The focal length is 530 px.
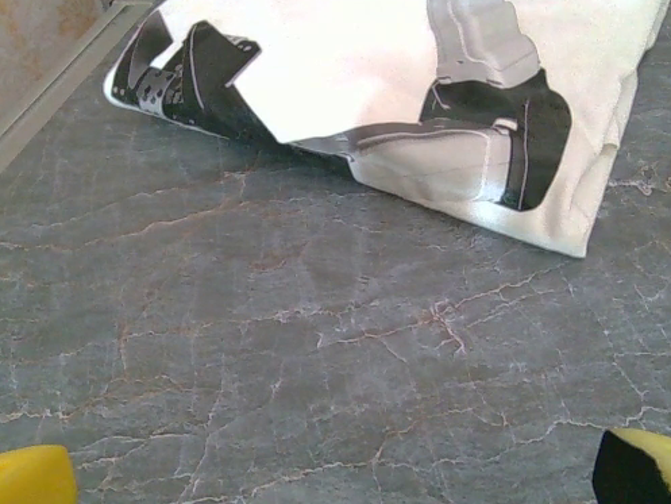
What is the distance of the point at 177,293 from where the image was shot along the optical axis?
0.204 m

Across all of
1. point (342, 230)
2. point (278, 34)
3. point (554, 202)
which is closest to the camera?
point (554, 202)

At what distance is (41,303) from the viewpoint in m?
0.206

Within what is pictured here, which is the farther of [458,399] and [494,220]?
[494,220]

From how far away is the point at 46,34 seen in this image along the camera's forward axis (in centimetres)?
39.4

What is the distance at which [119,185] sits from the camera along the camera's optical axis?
0.812 feet

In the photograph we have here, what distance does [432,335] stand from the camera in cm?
18.5

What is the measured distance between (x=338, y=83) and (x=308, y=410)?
13.4 centimetres

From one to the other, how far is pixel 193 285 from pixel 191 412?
0.173ft

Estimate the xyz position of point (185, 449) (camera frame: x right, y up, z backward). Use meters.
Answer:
(-0.047, -0.062, -0.165)

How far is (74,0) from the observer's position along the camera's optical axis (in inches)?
16.41

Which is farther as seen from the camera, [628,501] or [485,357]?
[485,357]

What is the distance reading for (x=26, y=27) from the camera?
1.242 feet

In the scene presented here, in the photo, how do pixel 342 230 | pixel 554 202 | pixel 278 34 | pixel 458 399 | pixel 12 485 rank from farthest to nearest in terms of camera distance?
pixel 278 34 > pixel 342 230 > pixel 554 202 > pixel 458 399 > pixel 12 485

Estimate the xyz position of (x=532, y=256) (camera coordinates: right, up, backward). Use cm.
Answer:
(7.5, -0.2, -20.4)

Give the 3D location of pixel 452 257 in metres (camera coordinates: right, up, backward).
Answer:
(0.045, -0.002, -0.206)

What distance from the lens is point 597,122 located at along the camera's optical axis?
0.223 m

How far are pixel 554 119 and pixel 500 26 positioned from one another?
0.062 m

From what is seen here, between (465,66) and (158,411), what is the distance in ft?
0.611

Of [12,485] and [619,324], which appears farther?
[619,324]

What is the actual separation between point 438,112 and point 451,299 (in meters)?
0.077

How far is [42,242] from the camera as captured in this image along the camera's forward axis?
228 millimetres

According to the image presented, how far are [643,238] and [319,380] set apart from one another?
0.448 feet
